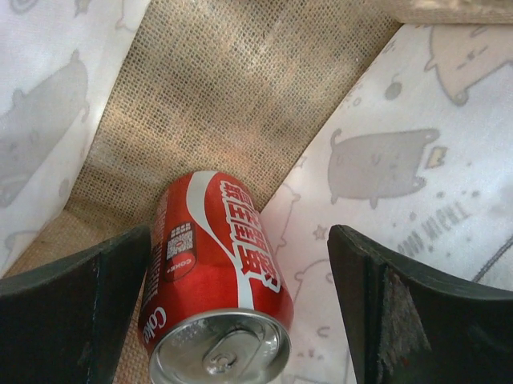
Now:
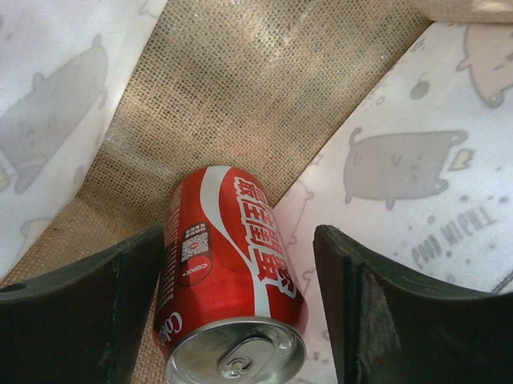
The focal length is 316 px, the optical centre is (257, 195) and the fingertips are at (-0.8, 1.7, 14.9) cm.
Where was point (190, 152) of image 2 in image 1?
[175, 160]
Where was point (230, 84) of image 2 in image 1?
[210, 92]
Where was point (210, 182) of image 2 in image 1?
[196, 186]
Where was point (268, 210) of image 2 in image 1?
[253, 211]
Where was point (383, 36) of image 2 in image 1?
[356, 39]
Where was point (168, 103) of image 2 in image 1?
[151, 114]
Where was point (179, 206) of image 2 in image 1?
[165, 209]
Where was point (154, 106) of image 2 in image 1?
[137, 118]
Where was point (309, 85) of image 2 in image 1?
[288, 89]
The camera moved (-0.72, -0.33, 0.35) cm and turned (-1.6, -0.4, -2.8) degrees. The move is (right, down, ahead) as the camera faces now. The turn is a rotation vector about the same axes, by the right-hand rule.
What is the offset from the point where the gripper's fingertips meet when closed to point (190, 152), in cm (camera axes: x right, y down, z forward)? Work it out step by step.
In image 1: (175, 160)
Lens distortion: small
With the camera's turn undone = (175, 160) rotated by (1.6, 0.4, 2.8) degrees = (179, 147)
Shift in x = 179 - 190 = -11 px
Pixels from centre = 179 - 257 = -78 px
Depth = (focal length * move right - pixels from centre * move ahead) / shift = (316 * (-0.72) - (-78) * 0.35) / (-11) = (-227.52 - (-27.3)) / (-11) = -200.22 / (-11) = 18.2 cm
Right of the camera = (x - centre x) * depth / focal length = (190 - 257) * 18.2 / 316 = -3.9 cm
Down from the camera = (y - centre y) * depth / focal length = (152 - 195) * 18.2 / 316 = -2.5 cm
From the fingertips = (right, down, depth) - fingertips = (-3.9, -2.5, 18.2) - (-0.8, 1.7, 14.9) = (-3.1, -4.2, 3.3) cm
Would closing now pinch that exact spot? no
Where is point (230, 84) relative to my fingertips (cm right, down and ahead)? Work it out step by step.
In image 1: (210, 92)
Lens distortion: small
With the camera's turn undone = (210, 92) rotated by (1.6, 0.4, 2.8) degrees = (217, 80)
Shift in x = 217 - 230 = -13 px
Pixels from centre = 217 - 257 = -40 px
Depth = (focal length * move right - pixels from centre * move ahead) / shift = (316 * (-0.72) - (-40) * 0.35) / (-13) = (-227.52 - (-14)) / (-13) = -213.52 / (-13) = 16.4 cm
Right of the camera = (x - centre x) * depth / focal length = (230 - 257) * 16.4 / 316 = -1.4 cm
Down from the camera = (y - centre y) * depth / focal length = (84 - 195) * 16.4 / 316 = -5.8 cm
From the fingertips = (right, down, depth) - fingertips = (-1.4, -5.8, 16.4) - (-0.8, 1.7, 14.9) = (-0.6, -7.5, 1.5) cm
Would closing now pinch that exact spot? no
